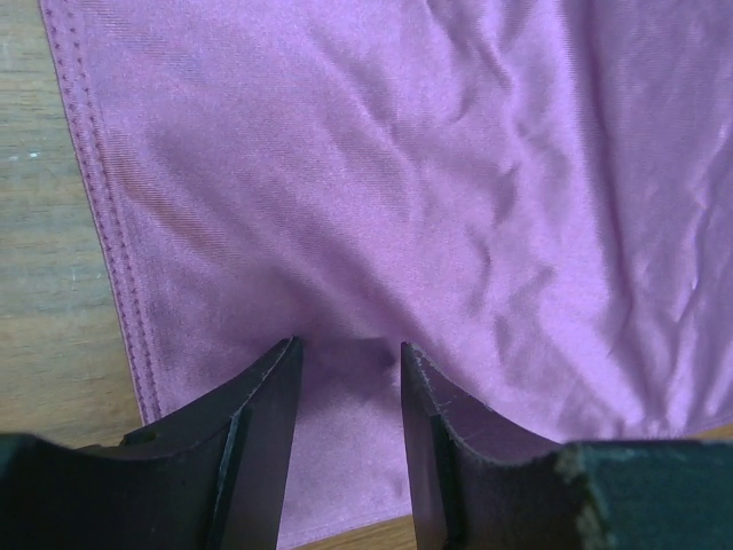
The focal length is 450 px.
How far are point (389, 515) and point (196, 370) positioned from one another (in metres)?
0.105

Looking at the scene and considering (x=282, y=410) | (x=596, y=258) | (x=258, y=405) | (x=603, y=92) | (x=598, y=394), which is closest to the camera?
(x=258, y=405)

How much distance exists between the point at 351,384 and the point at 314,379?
14mm

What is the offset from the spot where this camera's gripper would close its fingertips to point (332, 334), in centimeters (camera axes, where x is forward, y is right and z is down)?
(0.9, -0.6, -0.5)

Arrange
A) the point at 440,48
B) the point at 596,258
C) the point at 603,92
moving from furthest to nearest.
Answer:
the point at 596,258, the point at 603,92, the point at 440,48

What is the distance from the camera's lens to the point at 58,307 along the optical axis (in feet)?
0.417

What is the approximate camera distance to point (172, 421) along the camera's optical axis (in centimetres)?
8.2

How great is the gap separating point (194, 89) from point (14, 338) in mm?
87

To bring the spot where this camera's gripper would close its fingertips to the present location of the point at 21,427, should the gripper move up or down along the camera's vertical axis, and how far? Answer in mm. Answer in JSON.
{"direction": "down", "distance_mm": 21}

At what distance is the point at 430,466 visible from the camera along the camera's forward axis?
0.252 ft

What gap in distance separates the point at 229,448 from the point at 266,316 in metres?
0.076

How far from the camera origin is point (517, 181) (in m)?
0.164

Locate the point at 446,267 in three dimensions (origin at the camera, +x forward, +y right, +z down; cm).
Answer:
(16.4, 2.6, -0.4)

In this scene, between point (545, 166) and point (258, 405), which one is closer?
point (258, 405)

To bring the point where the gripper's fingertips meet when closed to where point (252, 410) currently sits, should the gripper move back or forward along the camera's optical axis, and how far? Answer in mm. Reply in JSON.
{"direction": "back", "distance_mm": 60}

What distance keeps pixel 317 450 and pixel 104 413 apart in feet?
0.242

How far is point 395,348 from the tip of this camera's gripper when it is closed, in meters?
0.025

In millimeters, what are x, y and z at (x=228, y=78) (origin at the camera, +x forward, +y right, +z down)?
(125, -41, -56)

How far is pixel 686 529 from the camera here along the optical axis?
1.19 inches

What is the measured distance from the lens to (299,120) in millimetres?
134

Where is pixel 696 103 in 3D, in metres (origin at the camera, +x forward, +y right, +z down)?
(0.180, 0.132, -0.071)

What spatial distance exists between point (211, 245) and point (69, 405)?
0.066m

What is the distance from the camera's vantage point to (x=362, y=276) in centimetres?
15.5

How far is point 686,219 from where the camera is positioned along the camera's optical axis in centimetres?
19.6

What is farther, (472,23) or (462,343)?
(462,343)

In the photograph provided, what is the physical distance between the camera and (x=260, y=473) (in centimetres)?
9.4
